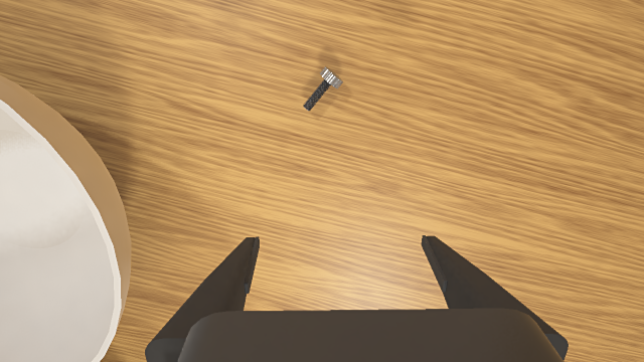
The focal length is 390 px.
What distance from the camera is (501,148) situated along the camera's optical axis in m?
0.210

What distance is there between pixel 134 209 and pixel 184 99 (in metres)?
0.077

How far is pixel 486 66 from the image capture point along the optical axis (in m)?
0.194

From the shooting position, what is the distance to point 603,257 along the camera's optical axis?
0.234m

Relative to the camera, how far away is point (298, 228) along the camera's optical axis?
0.233 metres

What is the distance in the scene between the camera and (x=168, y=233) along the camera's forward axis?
23.7cm

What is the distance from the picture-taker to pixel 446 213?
226 millimetres

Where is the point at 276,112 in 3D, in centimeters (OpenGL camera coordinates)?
(-2.4, 3.7, -20.6)

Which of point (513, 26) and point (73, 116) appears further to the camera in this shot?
point (73, 116)

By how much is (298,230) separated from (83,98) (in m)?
0.138

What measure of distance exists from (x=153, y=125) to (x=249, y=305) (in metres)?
0.129

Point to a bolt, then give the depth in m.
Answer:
(323, 86), 0.193 m

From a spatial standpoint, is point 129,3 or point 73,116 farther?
point 73,116

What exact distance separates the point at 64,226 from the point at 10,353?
7.4 centimetres

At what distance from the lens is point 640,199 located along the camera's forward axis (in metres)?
0.219

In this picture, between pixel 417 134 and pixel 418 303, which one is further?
pixel 418 303

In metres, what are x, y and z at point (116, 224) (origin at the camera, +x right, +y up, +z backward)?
(-0.088, -0.019, -0.166)

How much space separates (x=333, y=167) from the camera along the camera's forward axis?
0.217 meters
